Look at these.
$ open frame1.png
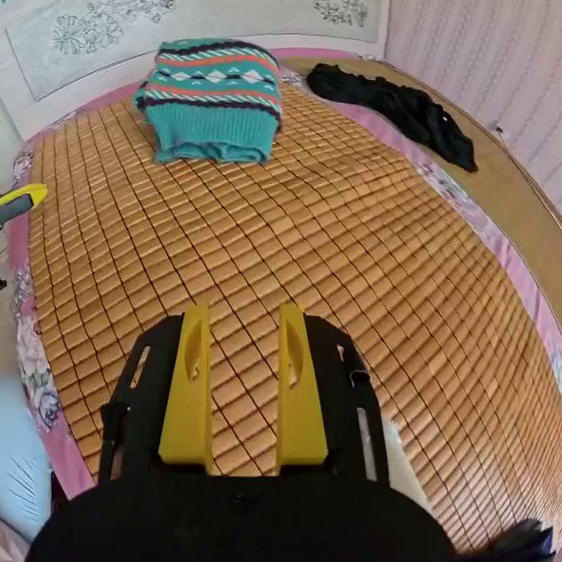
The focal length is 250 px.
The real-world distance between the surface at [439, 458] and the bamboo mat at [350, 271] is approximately 34.2 cm.
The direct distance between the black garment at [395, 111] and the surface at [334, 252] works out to 62.2 cm.
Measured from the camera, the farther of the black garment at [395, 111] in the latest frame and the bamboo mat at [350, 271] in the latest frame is the black garment.
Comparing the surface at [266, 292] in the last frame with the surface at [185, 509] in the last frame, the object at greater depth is the surface at [266, 292] in the last frame.
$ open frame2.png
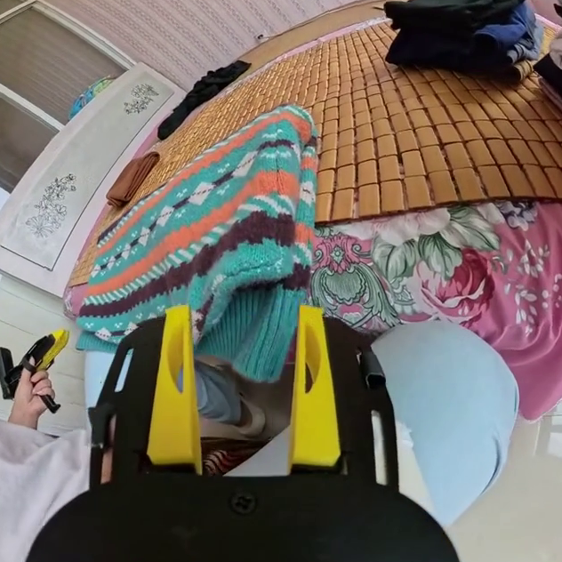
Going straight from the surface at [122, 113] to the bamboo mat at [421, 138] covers 191.2 cm.
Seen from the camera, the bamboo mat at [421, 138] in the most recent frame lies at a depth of 23.8 cm.
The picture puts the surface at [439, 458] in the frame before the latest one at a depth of 29.3 cm.
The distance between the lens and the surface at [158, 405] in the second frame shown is 6.2 cm.
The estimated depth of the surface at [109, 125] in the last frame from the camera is 123.2 cm.
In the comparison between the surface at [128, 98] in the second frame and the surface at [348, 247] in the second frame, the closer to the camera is the surface at [348, 247] in the second frame.
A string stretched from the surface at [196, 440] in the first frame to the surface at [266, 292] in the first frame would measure 31.1 cm.
